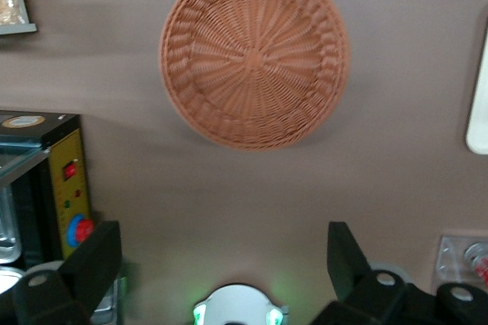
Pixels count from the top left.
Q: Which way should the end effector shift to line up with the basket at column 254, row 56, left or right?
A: right
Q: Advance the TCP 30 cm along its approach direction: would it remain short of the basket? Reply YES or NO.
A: YES
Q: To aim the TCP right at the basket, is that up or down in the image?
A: up
